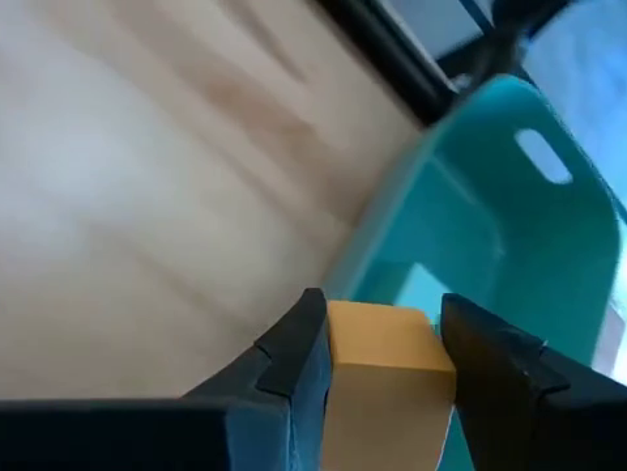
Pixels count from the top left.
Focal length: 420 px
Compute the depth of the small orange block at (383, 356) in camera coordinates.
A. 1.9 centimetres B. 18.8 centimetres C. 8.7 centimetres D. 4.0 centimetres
C
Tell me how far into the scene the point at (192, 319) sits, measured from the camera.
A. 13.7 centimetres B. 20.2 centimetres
B
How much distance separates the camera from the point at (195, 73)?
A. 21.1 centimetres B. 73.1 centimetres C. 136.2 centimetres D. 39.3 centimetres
A
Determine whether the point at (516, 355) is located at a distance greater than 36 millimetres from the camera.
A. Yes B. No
A
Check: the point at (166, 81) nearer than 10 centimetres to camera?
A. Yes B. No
B
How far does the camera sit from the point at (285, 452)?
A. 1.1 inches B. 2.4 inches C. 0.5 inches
B
